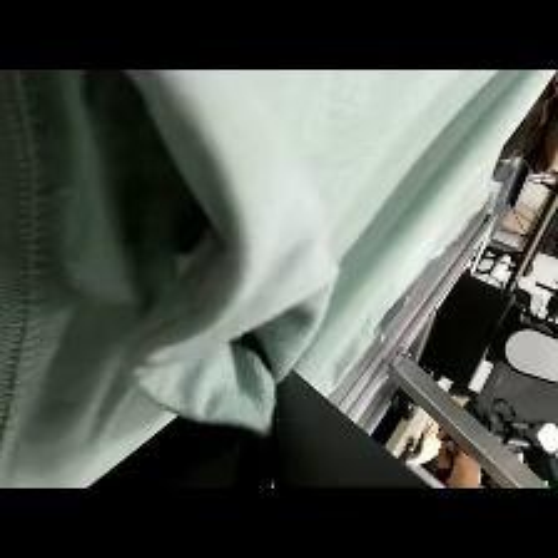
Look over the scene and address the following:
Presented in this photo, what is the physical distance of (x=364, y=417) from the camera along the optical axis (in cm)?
73.0

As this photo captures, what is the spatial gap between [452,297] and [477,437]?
0.727ft

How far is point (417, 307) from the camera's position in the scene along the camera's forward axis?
2.329ft

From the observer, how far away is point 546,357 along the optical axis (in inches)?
27.91

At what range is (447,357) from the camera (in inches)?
30.84

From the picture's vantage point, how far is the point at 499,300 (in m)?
0.75

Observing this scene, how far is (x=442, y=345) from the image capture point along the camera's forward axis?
781 millimetres

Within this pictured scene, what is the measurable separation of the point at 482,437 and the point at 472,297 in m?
0.22

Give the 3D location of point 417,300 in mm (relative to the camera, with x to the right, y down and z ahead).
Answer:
(186, 13, 710)

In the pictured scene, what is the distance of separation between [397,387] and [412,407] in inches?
2.45

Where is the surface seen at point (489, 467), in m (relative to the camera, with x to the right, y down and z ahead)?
(0.219, 0.170, 0.570)

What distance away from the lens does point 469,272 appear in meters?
0.80

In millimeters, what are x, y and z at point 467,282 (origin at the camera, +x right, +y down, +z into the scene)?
(267, -8, 772)

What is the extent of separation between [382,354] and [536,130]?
1.531ft

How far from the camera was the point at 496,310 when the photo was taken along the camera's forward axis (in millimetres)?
739

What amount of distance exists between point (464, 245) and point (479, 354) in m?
0.15

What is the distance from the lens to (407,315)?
0.69 m
